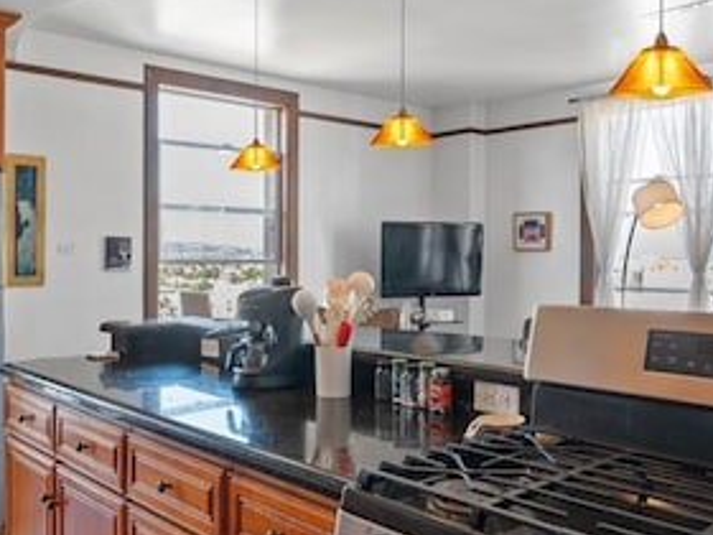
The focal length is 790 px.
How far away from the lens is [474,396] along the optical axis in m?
2.04

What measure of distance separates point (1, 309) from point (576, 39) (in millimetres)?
3846

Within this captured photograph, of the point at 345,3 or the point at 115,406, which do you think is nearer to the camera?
the point at 115,406

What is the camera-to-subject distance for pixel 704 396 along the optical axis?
1.50 metres

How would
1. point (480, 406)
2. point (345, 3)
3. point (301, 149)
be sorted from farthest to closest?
point (301, 149) > point (345, 3) > point (480, 406)

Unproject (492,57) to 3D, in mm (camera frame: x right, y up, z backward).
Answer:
(930, 1468, -5683)

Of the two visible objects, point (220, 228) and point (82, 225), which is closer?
point (82, 225)

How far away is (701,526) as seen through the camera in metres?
1.15

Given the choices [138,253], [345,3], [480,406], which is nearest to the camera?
[480,406]

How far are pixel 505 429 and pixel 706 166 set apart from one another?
494cm

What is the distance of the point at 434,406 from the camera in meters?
2.04

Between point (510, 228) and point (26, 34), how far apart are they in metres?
4.32

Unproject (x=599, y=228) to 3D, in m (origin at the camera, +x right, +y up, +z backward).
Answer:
(1.91, 0.31, -6.53)

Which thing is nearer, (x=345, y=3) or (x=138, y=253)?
(x=345, y=3)

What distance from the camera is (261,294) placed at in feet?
7.95

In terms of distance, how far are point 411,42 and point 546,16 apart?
879mm

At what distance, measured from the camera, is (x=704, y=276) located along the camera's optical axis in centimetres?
602

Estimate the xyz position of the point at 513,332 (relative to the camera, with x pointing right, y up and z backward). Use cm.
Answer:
(134, -57, -708)

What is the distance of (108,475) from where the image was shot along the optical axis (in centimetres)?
209

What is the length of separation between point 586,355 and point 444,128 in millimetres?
6022

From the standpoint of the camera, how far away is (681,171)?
613 cm

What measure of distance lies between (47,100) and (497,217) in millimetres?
4091

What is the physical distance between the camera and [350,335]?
2.22 m
